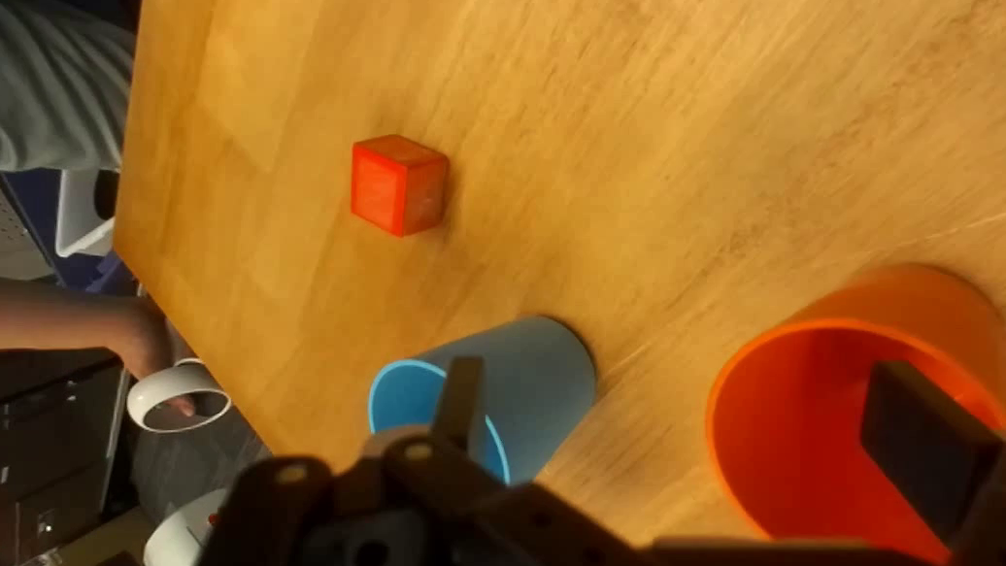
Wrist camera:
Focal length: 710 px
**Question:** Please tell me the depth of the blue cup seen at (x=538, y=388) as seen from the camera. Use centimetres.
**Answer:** 29.2 centimetres

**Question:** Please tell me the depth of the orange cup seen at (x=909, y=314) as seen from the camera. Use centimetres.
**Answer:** 18.3 centimetres

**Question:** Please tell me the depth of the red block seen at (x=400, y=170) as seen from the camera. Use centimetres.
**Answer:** 32.5 centimetres

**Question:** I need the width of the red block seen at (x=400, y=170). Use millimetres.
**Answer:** 44 millimetres

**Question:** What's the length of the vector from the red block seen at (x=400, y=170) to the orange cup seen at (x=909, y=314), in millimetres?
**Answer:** 222 millimetres

